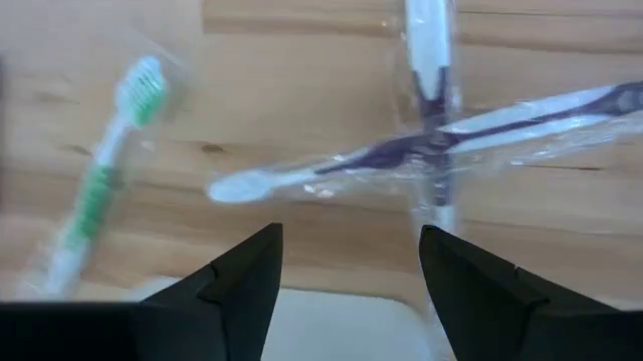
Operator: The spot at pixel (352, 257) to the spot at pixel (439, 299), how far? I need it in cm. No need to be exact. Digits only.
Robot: 8
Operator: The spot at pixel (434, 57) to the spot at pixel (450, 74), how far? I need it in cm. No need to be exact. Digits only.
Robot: 1
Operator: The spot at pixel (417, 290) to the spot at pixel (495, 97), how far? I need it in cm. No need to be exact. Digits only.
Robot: 10
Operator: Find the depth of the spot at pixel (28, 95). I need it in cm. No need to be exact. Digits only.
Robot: 16
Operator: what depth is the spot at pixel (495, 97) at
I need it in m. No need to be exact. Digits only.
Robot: 0.13
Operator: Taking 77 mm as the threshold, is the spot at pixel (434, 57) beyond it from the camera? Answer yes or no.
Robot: Yes
